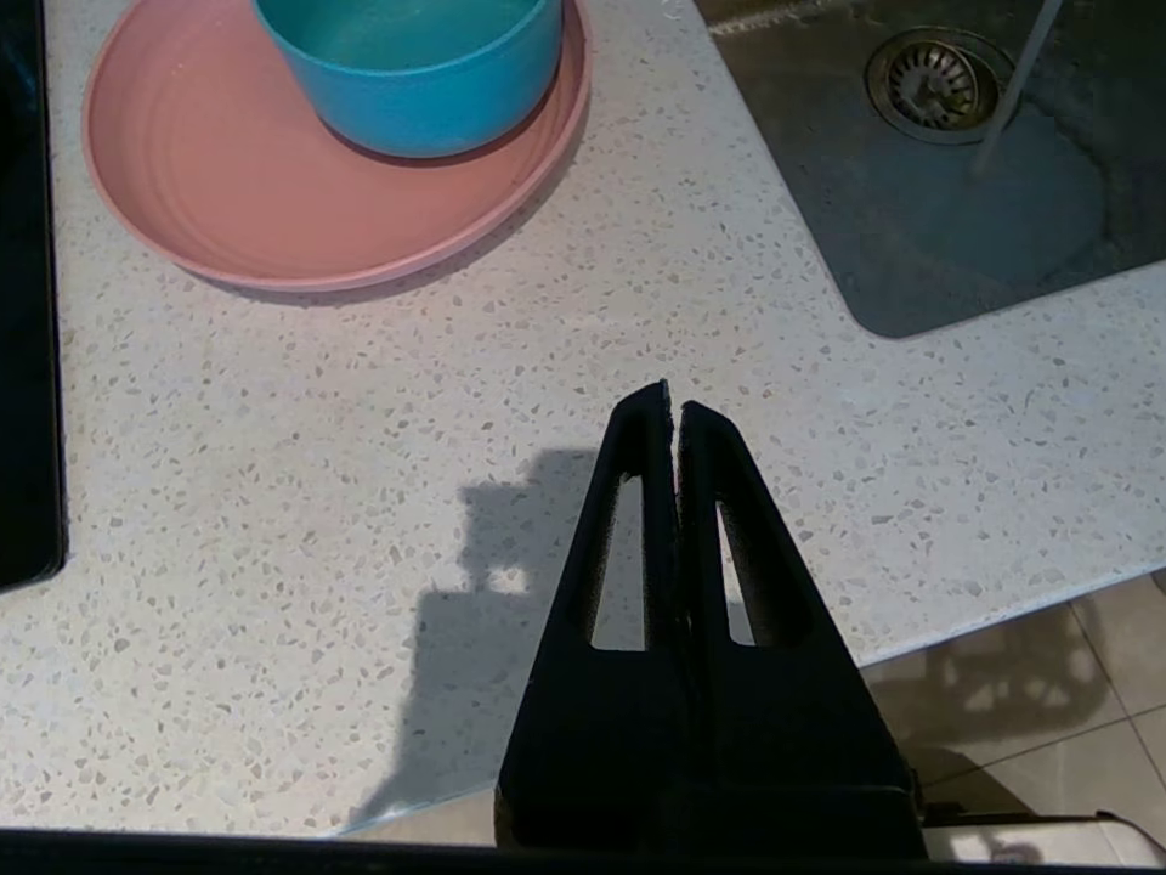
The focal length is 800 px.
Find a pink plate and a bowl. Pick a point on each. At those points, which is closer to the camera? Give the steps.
Pink plate: pixel (288, 214), depth: about 31.3 cm
Bowl: pixel (423, 74), depth: about 27.5 cm
Depths: 27.5 < 31.3
Answer: bowl
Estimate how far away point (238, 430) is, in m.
0.282
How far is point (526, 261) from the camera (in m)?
0.300
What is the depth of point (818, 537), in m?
0.258
